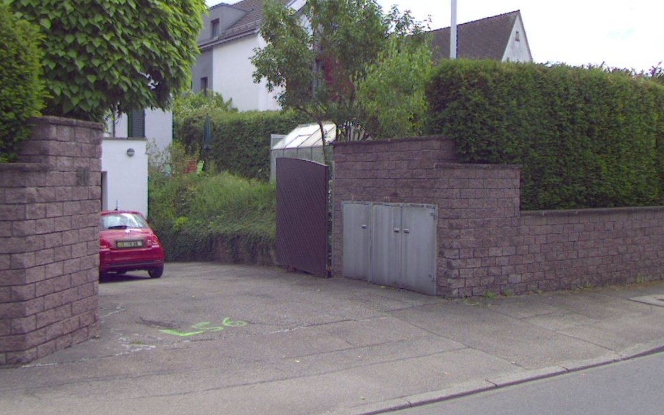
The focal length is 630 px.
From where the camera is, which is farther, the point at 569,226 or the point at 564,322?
the point at 569,226

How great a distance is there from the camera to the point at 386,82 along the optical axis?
984cm

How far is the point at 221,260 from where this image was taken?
13.3m

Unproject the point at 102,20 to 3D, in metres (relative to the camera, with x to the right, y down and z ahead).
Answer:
(-2.54, -1.99, 6.65)

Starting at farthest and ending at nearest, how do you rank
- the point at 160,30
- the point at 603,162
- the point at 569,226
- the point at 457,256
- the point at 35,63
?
1. the point at 603,162
2. the point at 569,226
3. the point at 457,256
4. the point at 160,30
5. the point at 35,63

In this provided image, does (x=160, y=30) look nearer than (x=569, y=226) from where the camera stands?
Yes

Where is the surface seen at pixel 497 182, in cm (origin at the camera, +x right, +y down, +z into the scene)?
(225, -34, 900)

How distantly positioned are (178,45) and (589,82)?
6.49 meters

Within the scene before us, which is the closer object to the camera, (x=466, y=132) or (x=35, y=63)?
(x=35, y=63)

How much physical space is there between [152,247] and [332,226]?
4517 millimetres

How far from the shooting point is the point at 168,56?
24.8 feet

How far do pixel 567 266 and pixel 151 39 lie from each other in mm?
6922

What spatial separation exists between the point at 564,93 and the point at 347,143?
333cm

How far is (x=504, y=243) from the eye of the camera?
9.16 meters

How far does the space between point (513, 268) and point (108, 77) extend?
609cm

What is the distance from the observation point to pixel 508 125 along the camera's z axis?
9249 millimetres

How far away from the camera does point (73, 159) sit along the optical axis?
5.51 meters

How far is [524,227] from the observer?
30.7 ft

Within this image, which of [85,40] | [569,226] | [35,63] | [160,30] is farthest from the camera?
[569,226]

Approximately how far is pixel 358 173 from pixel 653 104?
5.44 meters

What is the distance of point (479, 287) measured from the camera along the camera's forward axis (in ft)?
28.7

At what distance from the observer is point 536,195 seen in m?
10.1

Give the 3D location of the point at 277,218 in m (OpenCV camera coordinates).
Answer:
(-1.09, 0.21, 12.41)
